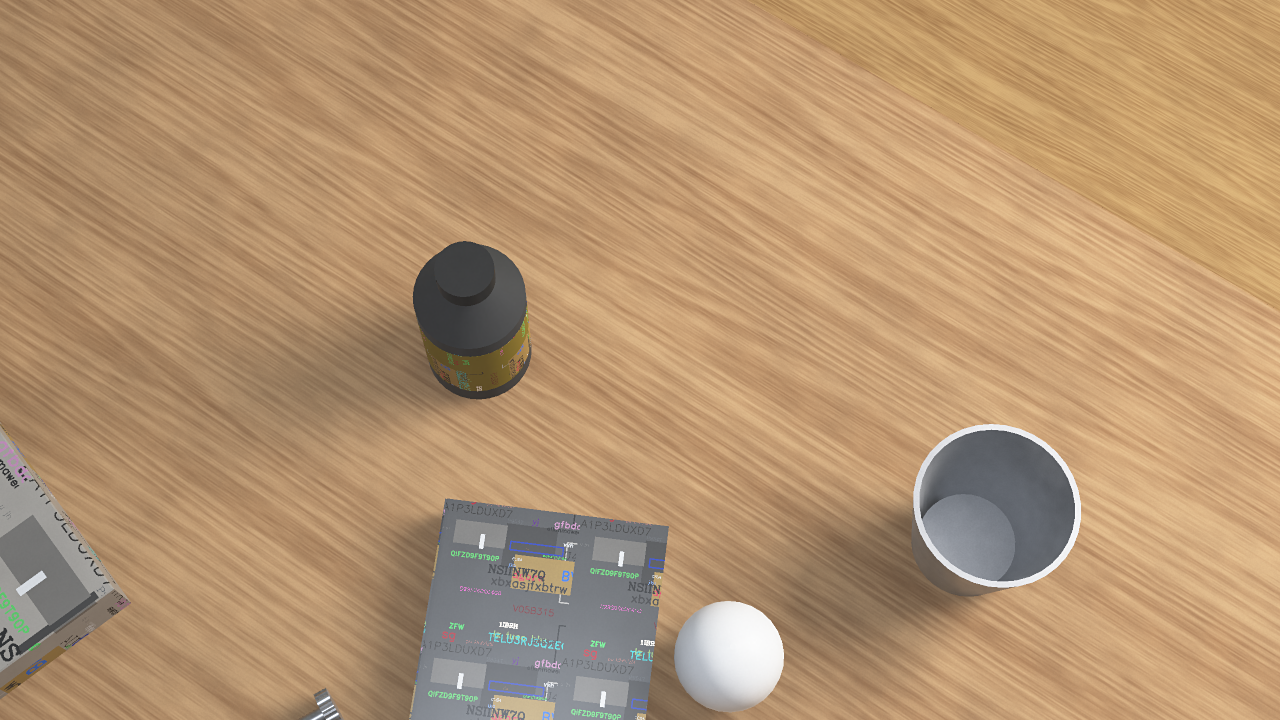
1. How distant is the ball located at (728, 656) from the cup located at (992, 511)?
approx. 18.2 cm
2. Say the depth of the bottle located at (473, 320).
approx. 91.5 cm
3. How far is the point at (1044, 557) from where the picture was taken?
approx. 92.2 cm
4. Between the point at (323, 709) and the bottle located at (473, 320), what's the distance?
approx. 21.4 cm
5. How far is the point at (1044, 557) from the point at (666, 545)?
approx. 19.5 cm
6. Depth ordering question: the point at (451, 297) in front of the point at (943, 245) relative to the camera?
yes
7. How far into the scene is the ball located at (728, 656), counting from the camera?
approx. 90.5 cm
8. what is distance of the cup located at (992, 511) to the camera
approx. 98.7 cm
